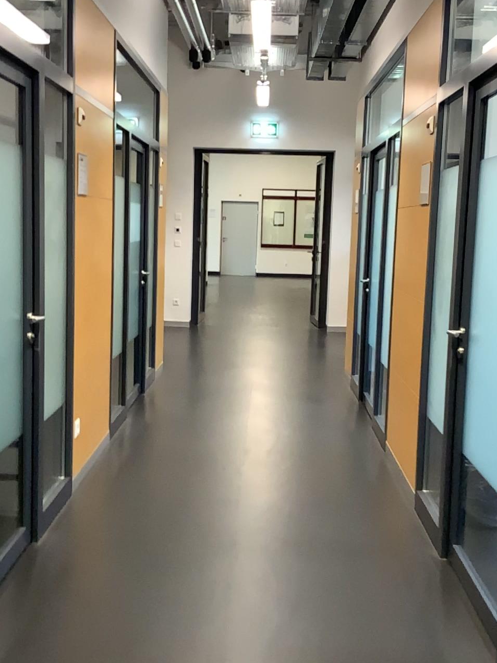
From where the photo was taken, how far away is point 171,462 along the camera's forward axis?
4.97 meters

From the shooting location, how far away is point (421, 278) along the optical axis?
4.31 m

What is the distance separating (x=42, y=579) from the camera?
3.39 metres

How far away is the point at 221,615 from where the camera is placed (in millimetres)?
3115

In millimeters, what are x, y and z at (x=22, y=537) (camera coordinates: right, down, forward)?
(-968, 879, 3593)

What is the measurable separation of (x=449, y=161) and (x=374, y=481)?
6.20 ft

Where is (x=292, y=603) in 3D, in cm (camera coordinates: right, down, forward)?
(17, 104, 323)

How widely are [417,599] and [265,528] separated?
3.00 ft

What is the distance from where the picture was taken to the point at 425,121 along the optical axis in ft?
13.7

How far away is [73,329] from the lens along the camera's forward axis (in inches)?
172

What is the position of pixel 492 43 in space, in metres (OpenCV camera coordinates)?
(0.91, -1.08, 3.10)

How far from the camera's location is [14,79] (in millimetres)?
3264

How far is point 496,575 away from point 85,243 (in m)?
2.67

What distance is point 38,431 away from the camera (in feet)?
12.1

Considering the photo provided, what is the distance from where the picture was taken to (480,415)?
10.6 feet
